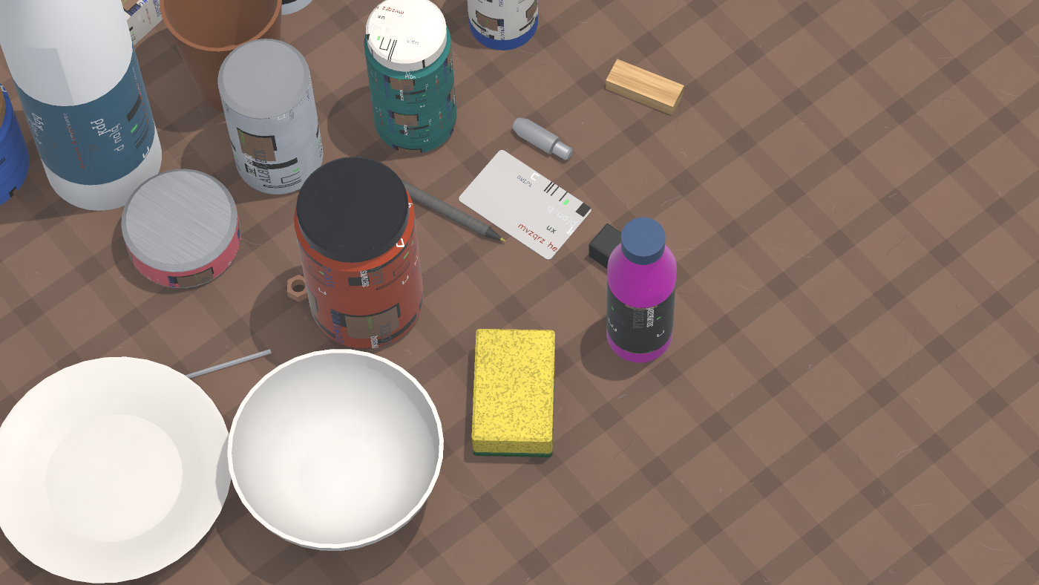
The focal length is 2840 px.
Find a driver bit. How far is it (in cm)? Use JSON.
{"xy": [228, 364], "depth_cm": 205.4}
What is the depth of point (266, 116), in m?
2.011
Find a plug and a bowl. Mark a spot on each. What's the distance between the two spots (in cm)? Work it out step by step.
Plug: pixel (541, 138), depth ≈ 211.9 cm
Bowl: pixel (335, 449), depth ≈ 202.1 cm
Offset across the image ≈ 27.1 cm
Depth offset = 211.9 − 202.1 = 9.8 cm
Distance = √(offset across the image² + depth offset²) = √(27.1² + 9.8²) = 28.8 cm
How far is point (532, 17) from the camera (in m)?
2.151
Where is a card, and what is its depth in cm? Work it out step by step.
Pixel: (525, 204)
Edge pixels: (479, 173), (571, 235)
Apparent size = √((571 − 479)² + (235 − 173)²) = 111 px
Physical size ≈ 8.5 cm
Distance from the camera = focal length × physical size ÷ apparent size = 2840 × 8.5 ÷ 111 = 217.5 cm
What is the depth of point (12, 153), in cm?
208.2
